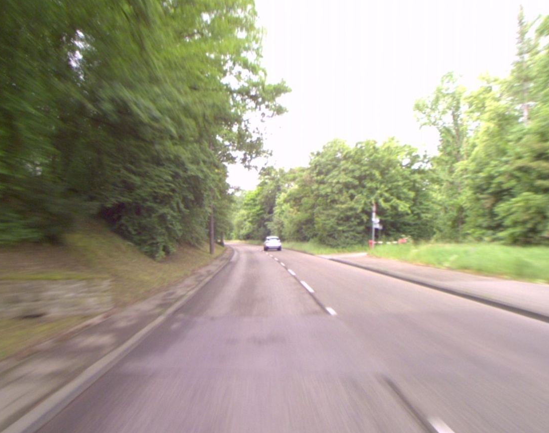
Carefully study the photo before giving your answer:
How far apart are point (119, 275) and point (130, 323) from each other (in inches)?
222

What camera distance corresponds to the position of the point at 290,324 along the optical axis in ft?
29.7

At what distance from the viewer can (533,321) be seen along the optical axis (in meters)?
8.24

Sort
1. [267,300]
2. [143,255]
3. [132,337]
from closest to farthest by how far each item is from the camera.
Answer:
[132,337] < [267,300] < [143,255]

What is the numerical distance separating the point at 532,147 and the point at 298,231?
34.2m

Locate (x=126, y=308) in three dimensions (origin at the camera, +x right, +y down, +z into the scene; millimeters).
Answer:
(-3339, 2085, 10076)

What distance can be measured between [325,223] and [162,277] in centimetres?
2541

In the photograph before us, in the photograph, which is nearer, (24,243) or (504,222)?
(24,243)

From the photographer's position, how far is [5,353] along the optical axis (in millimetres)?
5868

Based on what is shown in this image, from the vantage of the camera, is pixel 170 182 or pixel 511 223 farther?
pixel 511 223

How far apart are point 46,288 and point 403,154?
3704 centimetres

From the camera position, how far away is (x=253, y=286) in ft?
50.6

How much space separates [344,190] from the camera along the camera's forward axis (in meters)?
40.8

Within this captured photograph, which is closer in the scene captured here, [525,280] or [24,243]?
[24,243]

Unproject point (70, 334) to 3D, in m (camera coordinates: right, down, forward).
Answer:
(-3.41, 1.98, 7.41)

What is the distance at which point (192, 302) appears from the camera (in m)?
11.9

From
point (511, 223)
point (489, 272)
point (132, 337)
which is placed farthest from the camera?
point (511, 223)

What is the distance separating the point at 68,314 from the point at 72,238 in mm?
4479

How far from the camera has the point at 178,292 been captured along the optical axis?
13.4m

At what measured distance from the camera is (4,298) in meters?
7.37

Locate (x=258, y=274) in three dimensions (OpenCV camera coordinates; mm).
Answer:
(-749, 2629, 20485)

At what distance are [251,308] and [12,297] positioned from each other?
16.8 ft

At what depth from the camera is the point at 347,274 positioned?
20.3 metres
